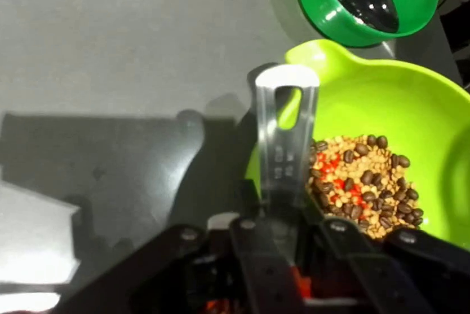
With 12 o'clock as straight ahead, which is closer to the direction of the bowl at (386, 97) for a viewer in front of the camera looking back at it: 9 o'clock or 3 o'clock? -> 9 o'clock
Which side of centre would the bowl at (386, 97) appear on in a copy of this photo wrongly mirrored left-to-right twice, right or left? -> right
